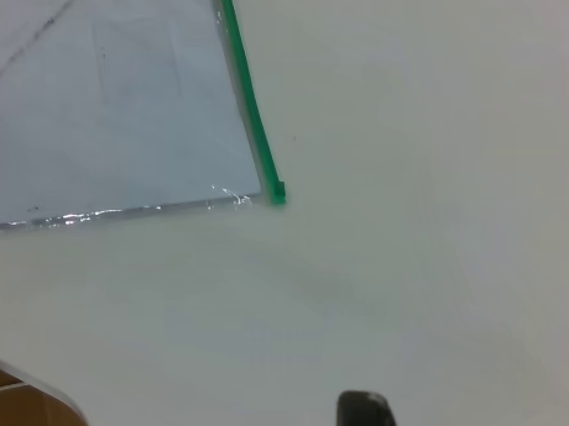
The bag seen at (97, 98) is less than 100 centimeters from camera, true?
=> yes
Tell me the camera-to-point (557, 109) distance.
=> 66.3 centimeters
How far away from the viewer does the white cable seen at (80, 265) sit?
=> not in this picture
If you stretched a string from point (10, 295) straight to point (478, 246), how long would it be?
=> 33.7 centimeters
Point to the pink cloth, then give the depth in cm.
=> not found
